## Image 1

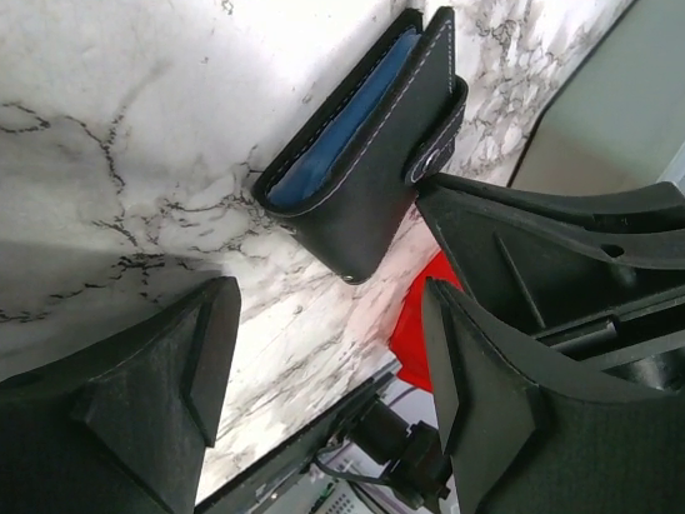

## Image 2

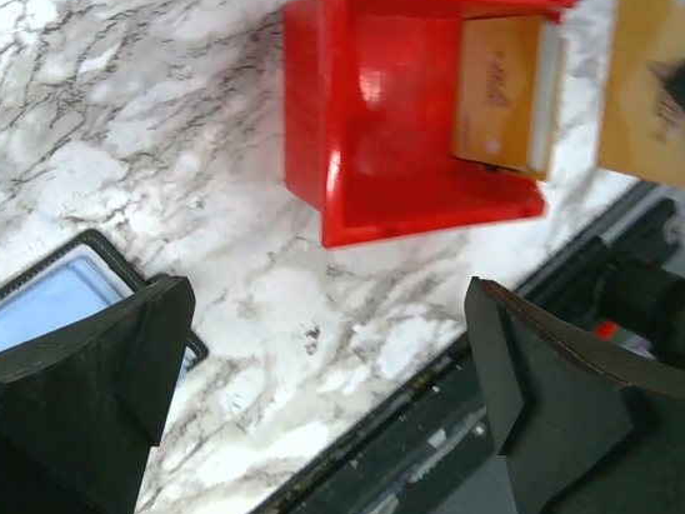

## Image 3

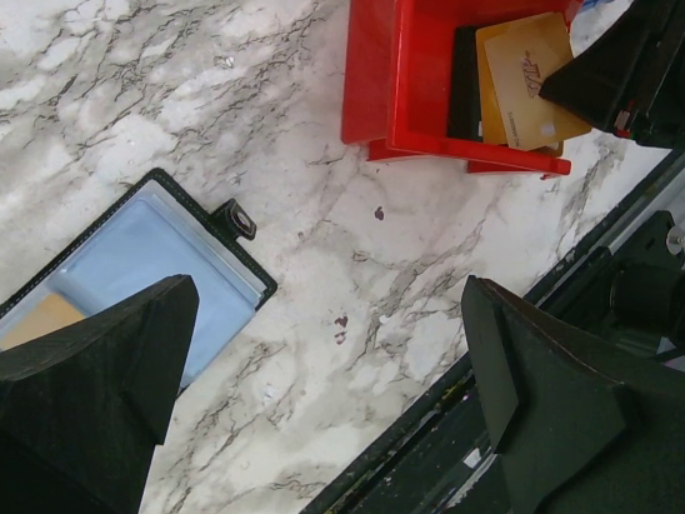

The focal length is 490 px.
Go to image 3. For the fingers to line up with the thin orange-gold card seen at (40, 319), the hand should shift 15.2cm to the left.
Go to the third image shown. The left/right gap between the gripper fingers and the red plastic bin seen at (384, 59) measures 2.6cm to the right.
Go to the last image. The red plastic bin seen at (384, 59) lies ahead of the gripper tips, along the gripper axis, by 17.1cm.
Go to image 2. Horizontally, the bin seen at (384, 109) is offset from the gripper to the right.
